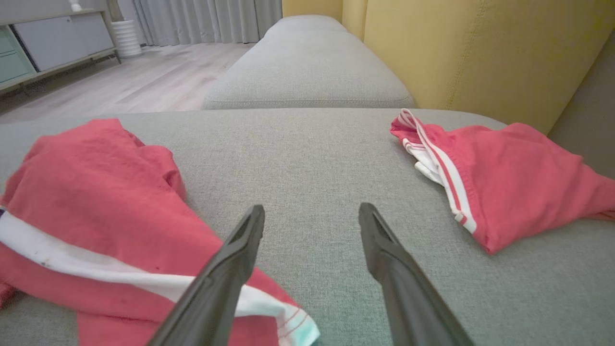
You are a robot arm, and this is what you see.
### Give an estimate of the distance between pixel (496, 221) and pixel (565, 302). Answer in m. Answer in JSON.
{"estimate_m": 0.070}

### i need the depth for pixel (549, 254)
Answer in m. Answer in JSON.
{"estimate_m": 0.184}

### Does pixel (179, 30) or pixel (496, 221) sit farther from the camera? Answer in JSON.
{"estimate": "pixel (179, 30)"}

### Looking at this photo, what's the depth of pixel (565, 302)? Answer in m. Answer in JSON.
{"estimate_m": 0.157}

